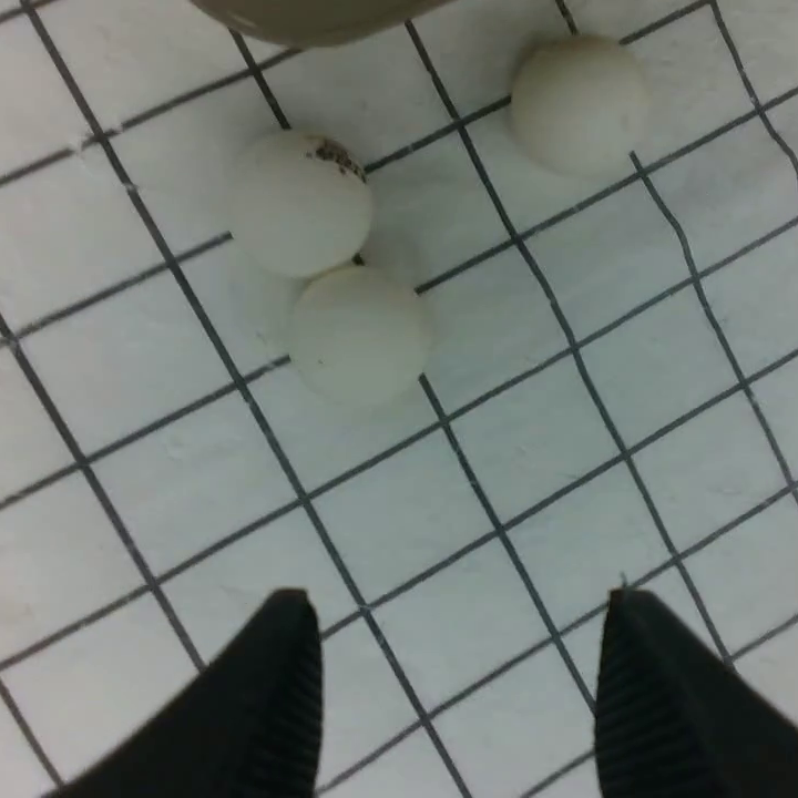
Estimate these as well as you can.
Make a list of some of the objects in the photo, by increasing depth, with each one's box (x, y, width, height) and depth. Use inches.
white ball: [228, 131, 146, 147], 9.9 in
white ball: [288, 266, 145, 142], 10.1 in
white ball: [510, 37, 142, 140], 10.6 in

